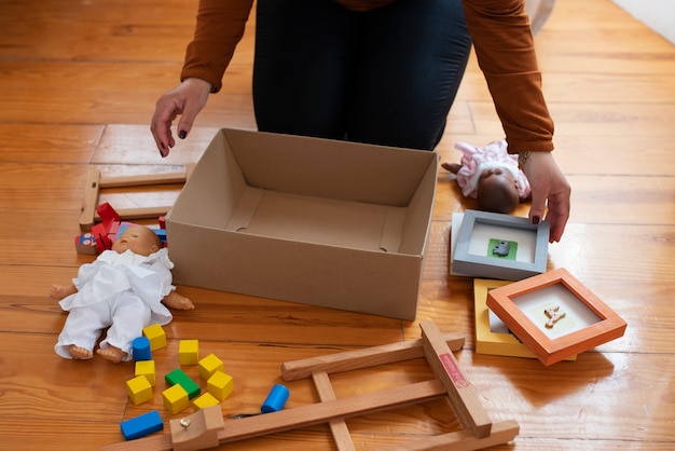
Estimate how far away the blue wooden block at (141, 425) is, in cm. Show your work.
Edges: (121, 433), (162, 418)
True size ≈ 5.6 cm
Size in pixels = √((162 - 121)² + (433 - 418)²) = 44 px
Focal length ≈ 710 px
Distance from the camera = focal length × true size / size in pixels = 710 × 5.6 / 44 = 90.4 cm
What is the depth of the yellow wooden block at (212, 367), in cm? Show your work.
Edges: (200, 375), (222, 361)
True size ≈ 3.7 cm
Size in pixels = √((222 - 200)² + (375 - 361)²) = 26 px
Distance from the camera = focal length × true size / size in pixels = 710 × 3.7 / 26 = 101.0 cm
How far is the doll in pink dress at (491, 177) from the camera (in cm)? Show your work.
Edges: (441, 166), (519, 166)
True size ≈ 14.5 cm
Size in pixels = 519 - 441 = 78 px
Distance from the camera = focal length × true size / size in pixels = 710 × 14.5 / 78 = 132.0 cm
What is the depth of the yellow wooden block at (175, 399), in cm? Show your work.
Edges: (167, 388), (182, 411)
True size ≈ 3.7 cm
Size in pixels = √((182 - 167)² + (411 - 388)²) = 27 px
Distance from the camera = focal length × true size / size in pixels = 710 × 3.7 / 27 = 97.3 cm
